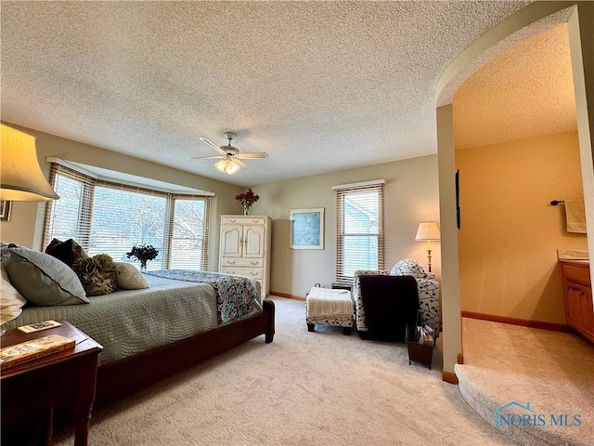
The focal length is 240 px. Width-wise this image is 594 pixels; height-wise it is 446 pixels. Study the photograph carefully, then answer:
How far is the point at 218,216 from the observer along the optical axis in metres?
5.34

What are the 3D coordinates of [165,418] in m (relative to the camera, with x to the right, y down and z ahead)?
(-0.82, 1.22, 1.52)

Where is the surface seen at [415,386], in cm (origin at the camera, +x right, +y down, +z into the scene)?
(93, 128, 191)

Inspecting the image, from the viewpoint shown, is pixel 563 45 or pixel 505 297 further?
pixel 505 297

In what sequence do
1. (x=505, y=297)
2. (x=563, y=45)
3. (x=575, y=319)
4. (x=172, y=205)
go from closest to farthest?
(x=563, y=45), (x=575, y=319), (x=505, y=297), (x=172, y=205)

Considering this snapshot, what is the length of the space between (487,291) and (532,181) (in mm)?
1555

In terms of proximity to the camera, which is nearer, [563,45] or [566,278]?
[563,45]

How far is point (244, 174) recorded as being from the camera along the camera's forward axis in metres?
4.90

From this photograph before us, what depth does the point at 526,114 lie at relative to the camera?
2.64m

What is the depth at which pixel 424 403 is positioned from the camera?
1.72 m

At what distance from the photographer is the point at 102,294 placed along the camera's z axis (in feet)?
5.82

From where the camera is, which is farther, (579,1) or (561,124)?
(561,124)

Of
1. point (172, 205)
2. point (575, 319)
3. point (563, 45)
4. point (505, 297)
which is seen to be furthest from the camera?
point (172, 205)

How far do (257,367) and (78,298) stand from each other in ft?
4.76

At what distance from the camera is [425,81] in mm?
2049

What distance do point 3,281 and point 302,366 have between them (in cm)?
209

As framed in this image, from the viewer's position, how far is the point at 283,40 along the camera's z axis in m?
1.65

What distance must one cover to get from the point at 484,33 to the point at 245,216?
4284mm

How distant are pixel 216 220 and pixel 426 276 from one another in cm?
414

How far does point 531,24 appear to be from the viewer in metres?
1.42

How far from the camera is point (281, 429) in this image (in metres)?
1.46

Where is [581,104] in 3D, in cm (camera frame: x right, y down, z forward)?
(150, -63, 129)

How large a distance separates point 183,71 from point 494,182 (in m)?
4.00
